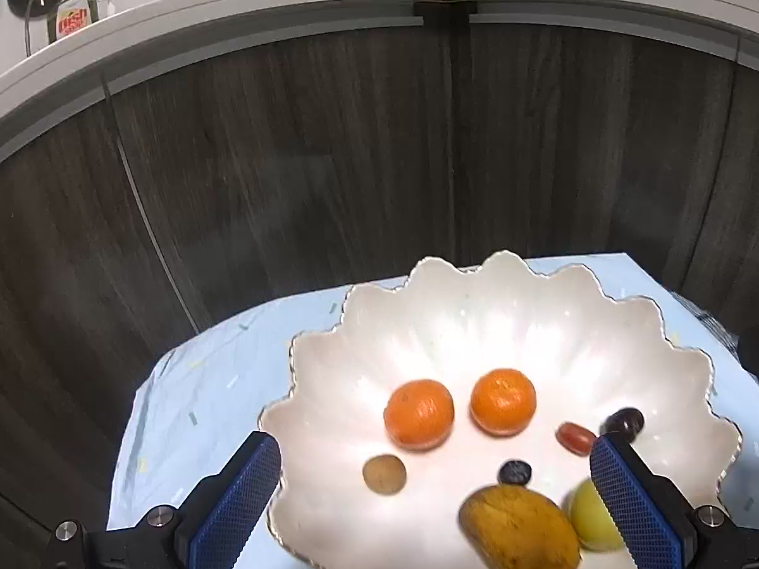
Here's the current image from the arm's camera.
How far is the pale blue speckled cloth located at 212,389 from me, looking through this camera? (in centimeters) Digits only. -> 29.7
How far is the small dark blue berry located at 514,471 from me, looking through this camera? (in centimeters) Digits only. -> 22.6
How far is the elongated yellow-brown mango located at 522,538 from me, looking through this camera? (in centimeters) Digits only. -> 17.2
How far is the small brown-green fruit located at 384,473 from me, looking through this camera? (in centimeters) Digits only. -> 21.9
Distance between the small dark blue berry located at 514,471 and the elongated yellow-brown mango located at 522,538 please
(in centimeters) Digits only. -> 5.7
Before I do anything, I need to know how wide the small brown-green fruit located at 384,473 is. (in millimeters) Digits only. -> 27
